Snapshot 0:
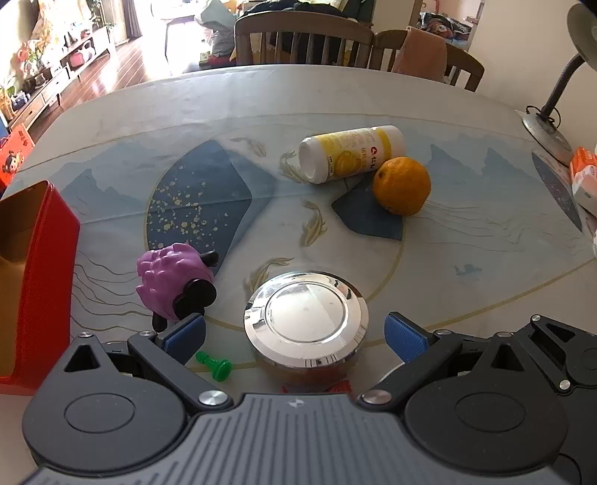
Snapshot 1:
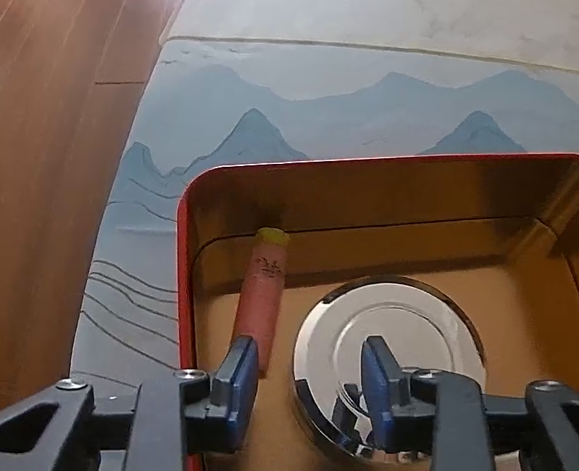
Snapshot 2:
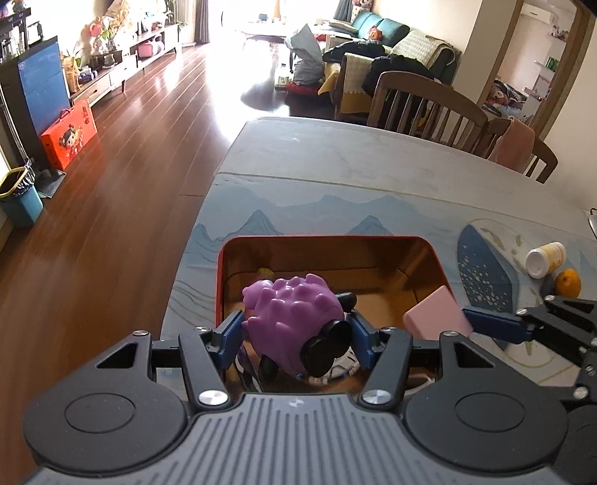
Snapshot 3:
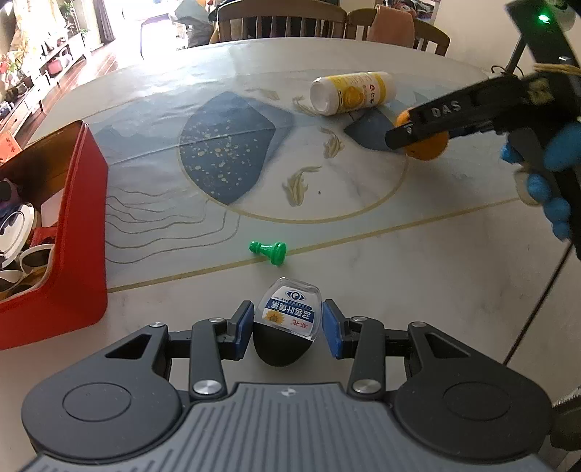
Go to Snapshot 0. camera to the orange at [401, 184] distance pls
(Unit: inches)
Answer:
8.6in
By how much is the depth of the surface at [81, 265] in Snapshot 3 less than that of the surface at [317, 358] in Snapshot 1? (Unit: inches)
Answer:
2.0in
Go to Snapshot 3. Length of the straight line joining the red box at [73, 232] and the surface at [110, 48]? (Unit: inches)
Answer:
175.8in
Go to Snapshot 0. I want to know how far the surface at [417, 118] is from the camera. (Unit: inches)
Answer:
14.1in
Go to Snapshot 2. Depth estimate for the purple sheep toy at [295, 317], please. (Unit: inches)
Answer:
4.7in
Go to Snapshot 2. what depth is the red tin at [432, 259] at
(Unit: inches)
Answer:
8.8in
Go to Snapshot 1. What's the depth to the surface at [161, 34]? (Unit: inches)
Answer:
56.9in
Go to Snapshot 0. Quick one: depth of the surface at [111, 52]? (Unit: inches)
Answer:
100.4in
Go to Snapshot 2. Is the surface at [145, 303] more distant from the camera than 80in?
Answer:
no
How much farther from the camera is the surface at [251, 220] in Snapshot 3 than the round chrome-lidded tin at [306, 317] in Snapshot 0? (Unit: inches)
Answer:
2.7in
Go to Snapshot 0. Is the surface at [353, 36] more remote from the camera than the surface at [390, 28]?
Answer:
no
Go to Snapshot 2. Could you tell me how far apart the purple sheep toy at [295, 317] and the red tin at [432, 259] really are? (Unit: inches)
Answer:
6.4in
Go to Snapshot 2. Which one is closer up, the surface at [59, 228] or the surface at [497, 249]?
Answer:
the surface at [497, 249]
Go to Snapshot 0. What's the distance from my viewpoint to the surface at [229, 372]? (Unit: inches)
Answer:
6.6in
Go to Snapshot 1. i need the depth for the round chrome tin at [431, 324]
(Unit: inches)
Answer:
7.9in
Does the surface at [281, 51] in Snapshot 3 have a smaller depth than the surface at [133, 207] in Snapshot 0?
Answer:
no
